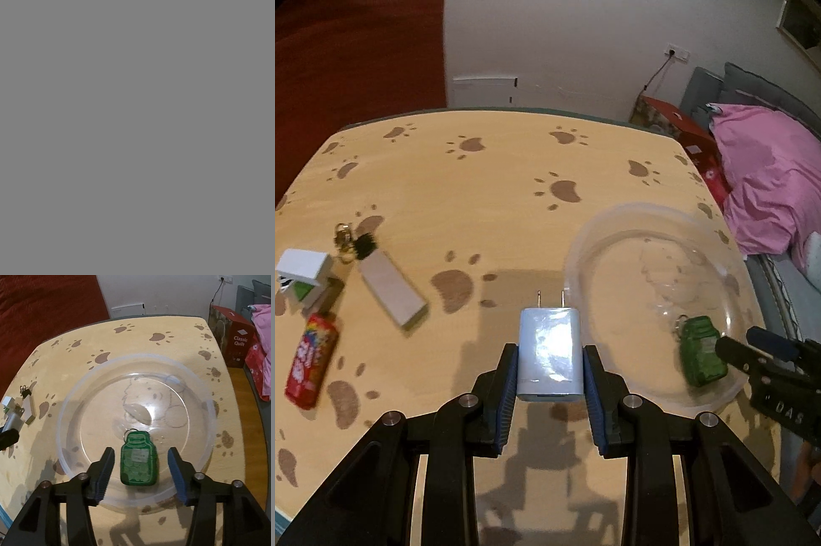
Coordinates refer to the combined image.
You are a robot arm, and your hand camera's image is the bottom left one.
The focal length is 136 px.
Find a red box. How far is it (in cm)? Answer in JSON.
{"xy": [240, 342], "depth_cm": 83.9}
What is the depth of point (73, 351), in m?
0.33
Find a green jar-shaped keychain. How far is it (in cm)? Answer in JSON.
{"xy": [139, 462], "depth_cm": 14.7}
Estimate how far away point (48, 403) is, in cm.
24.9
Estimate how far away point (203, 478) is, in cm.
7.3
